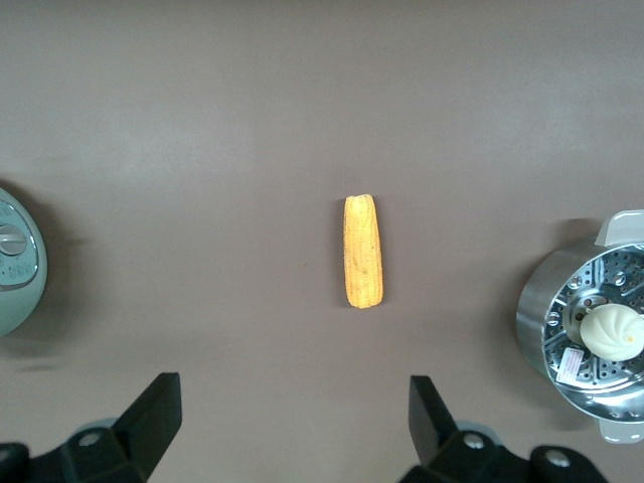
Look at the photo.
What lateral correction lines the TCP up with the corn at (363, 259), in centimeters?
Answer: right: 6.6 cm
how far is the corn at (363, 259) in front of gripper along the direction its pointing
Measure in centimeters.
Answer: 35.7 cm
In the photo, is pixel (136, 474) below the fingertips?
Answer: yes
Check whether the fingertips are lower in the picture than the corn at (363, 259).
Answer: yes
